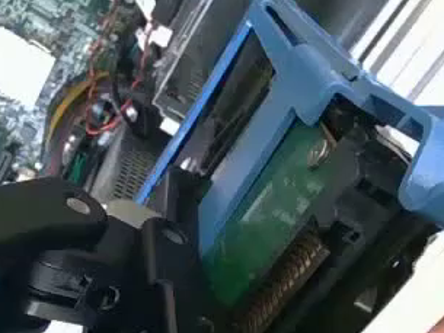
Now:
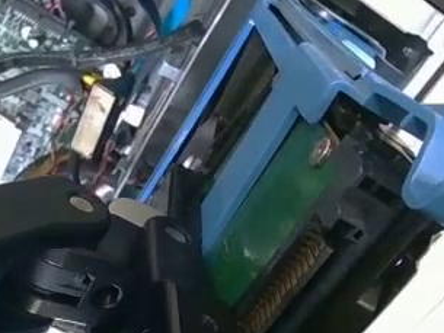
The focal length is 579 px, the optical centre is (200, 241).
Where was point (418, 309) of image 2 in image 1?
hidden
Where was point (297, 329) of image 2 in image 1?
on the gripper
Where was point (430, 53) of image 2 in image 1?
out of view
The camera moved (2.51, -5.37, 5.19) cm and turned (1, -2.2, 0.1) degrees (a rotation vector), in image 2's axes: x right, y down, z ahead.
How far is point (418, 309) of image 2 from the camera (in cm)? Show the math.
In image 1: hidden, so can't triangulate
Depth by eye ≈ 44.0 cm
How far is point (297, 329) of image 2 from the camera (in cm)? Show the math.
In image 1: it moves with the camera, so can't triangulate
Depth by eye ≈ 10.1 cm
